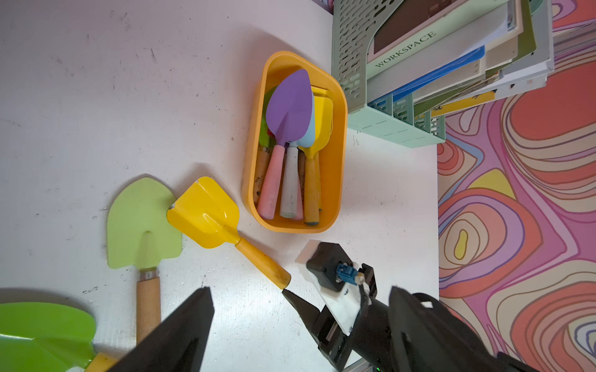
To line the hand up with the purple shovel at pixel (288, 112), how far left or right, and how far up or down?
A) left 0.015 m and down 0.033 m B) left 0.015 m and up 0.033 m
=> B
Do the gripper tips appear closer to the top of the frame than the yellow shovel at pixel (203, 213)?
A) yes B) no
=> B
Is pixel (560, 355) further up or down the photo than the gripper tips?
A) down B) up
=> A
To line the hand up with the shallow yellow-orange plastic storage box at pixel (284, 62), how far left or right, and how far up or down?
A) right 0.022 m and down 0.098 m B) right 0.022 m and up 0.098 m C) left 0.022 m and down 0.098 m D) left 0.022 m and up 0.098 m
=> D
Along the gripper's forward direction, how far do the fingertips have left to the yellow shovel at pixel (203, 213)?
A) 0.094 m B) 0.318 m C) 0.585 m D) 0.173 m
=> D
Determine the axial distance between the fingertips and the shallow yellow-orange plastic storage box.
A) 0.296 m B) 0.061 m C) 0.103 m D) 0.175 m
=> A
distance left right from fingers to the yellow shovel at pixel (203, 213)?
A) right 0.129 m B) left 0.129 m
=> B
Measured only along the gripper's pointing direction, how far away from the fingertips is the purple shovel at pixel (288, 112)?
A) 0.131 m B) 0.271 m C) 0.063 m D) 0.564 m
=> B
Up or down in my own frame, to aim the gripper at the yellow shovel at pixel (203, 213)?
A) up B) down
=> B
